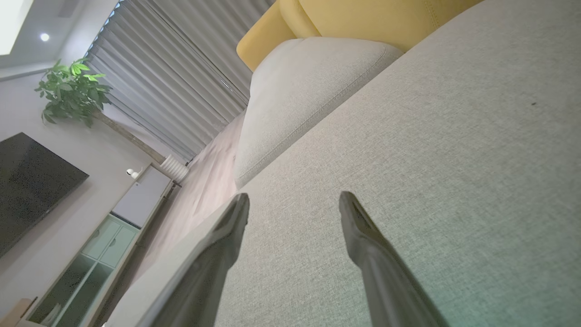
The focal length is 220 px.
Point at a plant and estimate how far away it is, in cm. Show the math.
Location: (72, 91)
Edge pixels: (50, 122), (88, 73)
Apparent size = √((88 − 50)² + (122 − 73)²) = 62 px
Physical size ≈ 70.6 cm
Depth = focal length × physical size / apparent size = 220 × 70.6 / 62 = 250.5 cm
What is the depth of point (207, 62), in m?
3.15
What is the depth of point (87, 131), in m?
2.71
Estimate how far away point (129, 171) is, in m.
2.71
